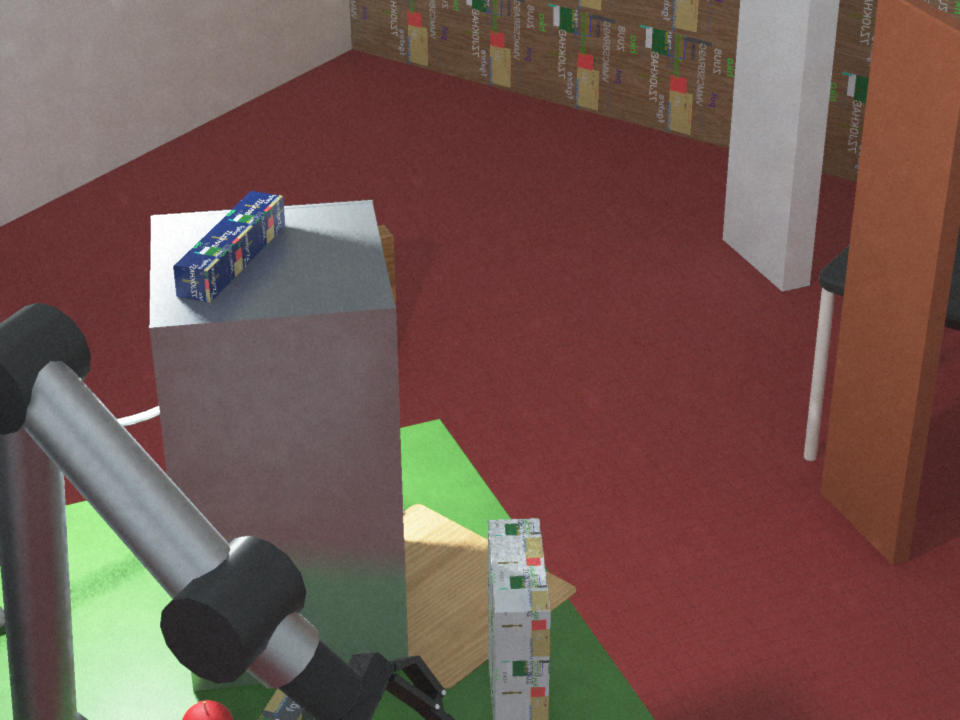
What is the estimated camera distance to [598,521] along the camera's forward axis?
12.284 ft

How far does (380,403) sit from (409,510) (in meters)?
0.501

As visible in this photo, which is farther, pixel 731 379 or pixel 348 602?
pixel 731 379

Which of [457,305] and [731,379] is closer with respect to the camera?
[731,379]

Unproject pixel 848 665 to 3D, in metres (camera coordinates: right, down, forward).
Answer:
(0.698, 0.578, 3.354)

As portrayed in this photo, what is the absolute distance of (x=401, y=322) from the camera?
175.48 inches

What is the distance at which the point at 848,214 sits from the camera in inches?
194.87

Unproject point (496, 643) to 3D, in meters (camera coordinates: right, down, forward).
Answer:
(0.018, 0.308, 1.924)

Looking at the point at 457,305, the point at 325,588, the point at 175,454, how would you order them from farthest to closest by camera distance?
1. the point at 457,305
2. the point at 325,588
3. the point at 175,454

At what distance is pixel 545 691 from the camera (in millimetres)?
1963

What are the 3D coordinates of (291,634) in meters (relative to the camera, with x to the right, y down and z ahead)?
(-0.157, 0.228, 1.475)

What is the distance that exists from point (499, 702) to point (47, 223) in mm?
3297

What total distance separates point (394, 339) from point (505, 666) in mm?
380

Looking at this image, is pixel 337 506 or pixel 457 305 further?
pixel 457 305

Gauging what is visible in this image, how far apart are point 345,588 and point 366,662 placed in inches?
20.12

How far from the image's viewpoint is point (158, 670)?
214.0cm

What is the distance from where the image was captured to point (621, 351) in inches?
170.52

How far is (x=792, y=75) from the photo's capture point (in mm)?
4304

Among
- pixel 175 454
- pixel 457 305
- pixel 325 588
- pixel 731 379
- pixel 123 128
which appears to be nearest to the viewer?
pixel 175 454

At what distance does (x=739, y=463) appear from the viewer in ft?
12.869

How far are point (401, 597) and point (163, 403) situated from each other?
0.386 metres

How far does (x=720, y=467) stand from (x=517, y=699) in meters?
2.008

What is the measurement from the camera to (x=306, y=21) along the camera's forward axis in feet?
18.948
